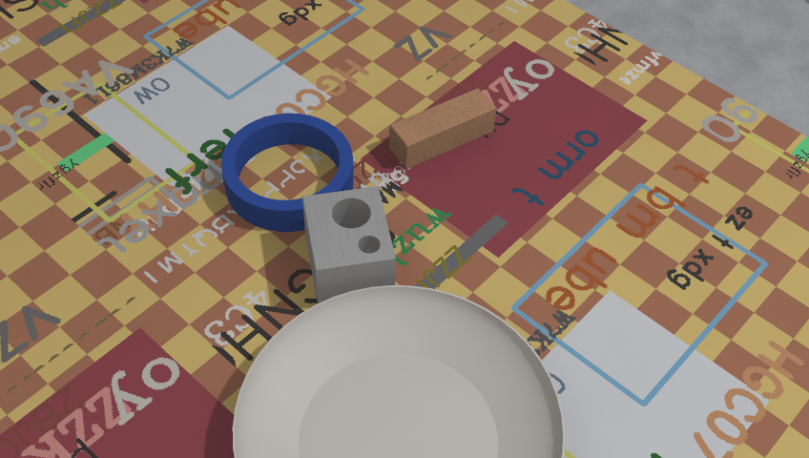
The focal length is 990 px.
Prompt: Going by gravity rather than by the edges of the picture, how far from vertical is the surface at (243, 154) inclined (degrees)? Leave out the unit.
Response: 0

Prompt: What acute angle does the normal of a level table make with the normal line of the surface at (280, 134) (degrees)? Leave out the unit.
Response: 90

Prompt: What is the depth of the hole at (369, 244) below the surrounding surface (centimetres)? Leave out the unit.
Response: 1.5

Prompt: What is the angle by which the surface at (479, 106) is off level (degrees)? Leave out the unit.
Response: 0

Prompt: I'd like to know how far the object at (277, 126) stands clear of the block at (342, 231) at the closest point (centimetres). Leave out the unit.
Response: 0.6

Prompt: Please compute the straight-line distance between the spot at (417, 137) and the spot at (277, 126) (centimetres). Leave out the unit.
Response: 10.6

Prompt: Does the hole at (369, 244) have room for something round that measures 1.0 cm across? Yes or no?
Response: yes

